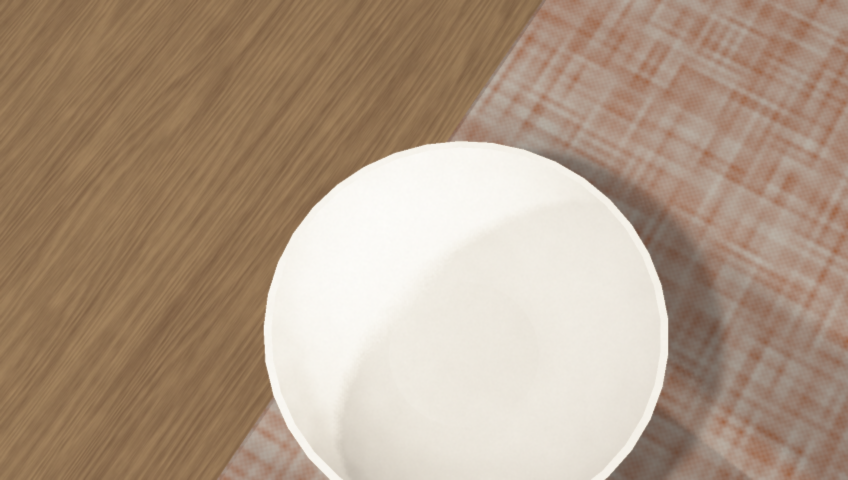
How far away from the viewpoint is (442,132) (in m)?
1.296

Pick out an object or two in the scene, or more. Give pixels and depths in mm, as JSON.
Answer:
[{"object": "bowl", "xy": [466, 322], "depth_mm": 477}]

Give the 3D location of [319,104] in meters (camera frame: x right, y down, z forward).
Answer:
(-0.128, -0.166, 1.313)

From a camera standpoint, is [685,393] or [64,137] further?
[64,137]

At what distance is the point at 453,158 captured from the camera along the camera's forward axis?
0.462 meters

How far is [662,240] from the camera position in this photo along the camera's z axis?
1.618ft

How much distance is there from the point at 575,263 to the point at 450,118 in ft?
2.784

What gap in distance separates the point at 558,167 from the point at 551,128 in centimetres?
6.6

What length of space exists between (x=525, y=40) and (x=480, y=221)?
0.353ft

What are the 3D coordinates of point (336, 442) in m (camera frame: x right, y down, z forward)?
(-0.036, 0.082, 0.434)

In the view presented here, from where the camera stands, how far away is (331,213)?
45.5 cm

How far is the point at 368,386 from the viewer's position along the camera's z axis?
1.527 ft

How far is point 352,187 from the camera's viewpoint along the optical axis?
45.4 centimetres

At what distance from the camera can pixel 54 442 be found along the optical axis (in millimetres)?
1171

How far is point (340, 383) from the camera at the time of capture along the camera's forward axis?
18.02 inches

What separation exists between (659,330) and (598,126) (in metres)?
0.126

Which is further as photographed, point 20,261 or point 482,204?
point 20,261

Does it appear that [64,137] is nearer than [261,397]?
No
